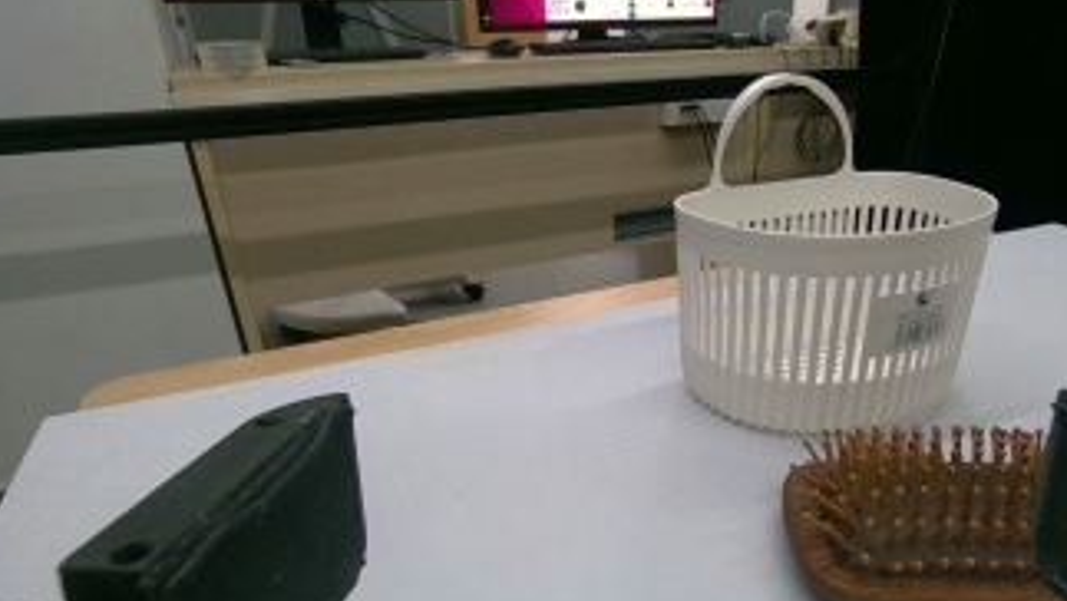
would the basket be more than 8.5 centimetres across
Yep.
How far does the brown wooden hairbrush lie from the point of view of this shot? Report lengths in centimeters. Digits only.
25.0
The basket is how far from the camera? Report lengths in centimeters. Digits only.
29.8
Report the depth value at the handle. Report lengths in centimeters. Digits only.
36.7
